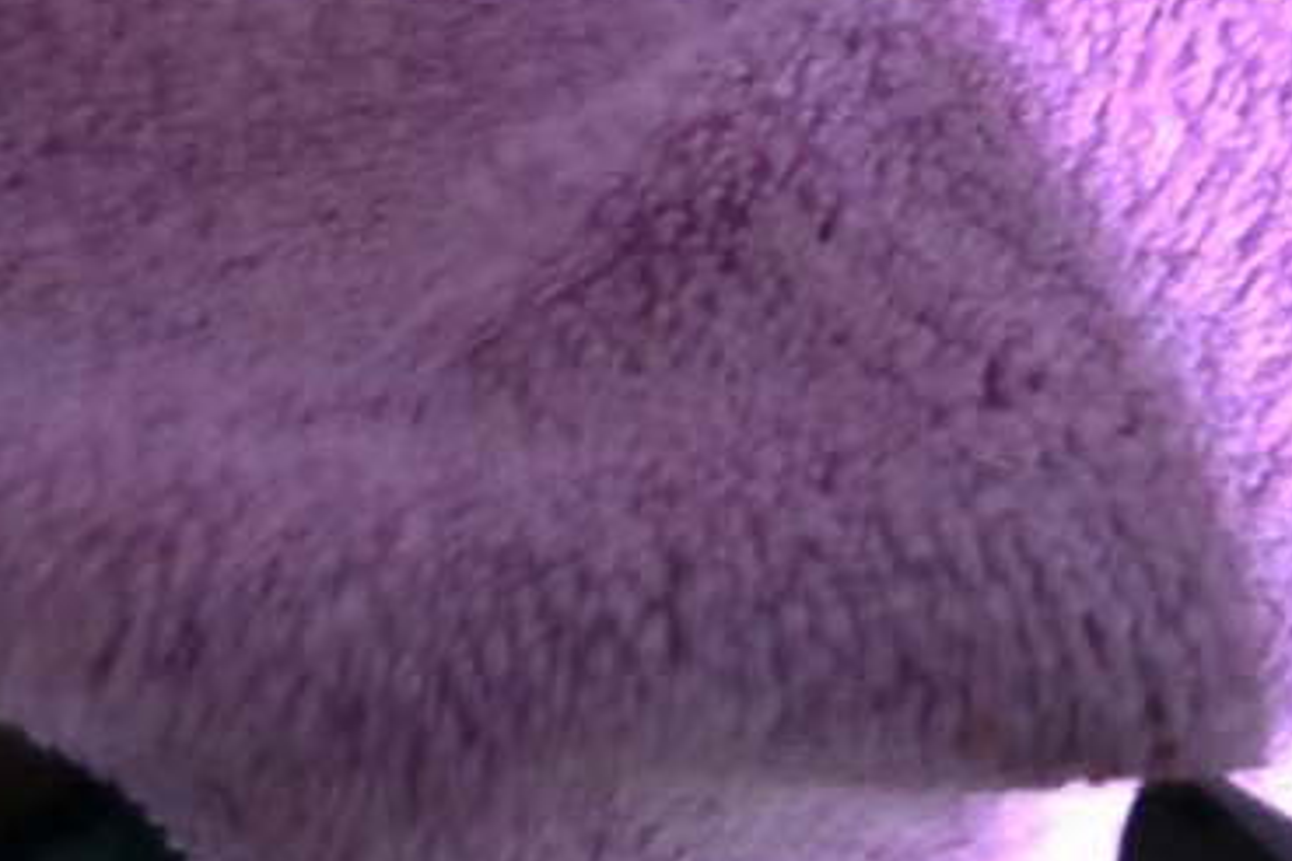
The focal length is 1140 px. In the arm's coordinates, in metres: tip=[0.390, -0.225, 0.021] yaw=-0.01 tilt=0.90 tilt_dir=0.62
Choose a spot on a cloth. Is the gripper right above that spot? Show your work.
Cloth: at (705, 327)
Spot straight below the gripper: (638, 814)
Error right in the image ≈ 0.003 m
Error up in the image ≈ 0.041 m
Image right, in the arm's axes = (cos(yaw), sin(yaw)) = (cos(-0.01), sin(-0.01)) = (1.000, -0.010)
Image up, in the arm's axes = (-sin(yaw), cos(yaw)) = (0.010, 1.000)
Move = error right * image right + error up * image up = 0.003 * (1.000, -0.010) + 0.041 * (0.010, 1.000) = (0.003, 0.041) m
Target = tip + move = (0.390, -0.225) + (0.003, 0.041) = (0.393, -0.184) m
Distance to move = sqrt(0.003^2 + 0.041^2) = 0.041 m
Lined up (within 0.02 m)? 0.041 >= 0.02, so no
